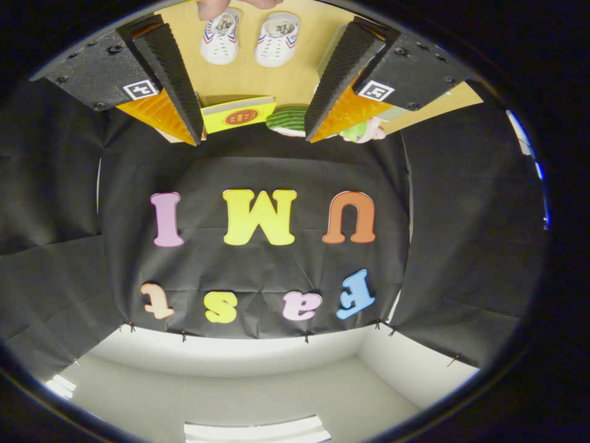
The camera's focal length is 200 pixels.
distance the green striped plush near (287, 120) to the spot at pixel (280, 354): 1609 millimeters.
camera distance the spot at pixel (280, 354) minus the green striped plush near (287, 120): 482 millimeters.
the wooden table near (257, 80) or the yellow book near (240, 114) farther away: The yellow book.
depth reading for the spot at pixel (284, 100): 611 millimeters.
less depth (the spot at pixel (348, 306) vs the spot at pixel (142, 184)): The spot at pixel (142, 184).
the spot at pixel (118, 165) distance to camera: 689 millimeters.
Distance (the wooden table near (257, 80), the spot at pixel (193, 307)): 1238 millimeters.
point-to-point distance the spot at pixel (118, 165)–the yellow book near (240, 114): 747 millimeters.
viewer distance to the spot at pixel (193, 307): 897 millimeters.
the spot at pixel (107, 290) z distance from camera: 666 millimeters.
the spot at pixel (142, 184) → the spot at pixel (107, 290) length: 759 millimeters.
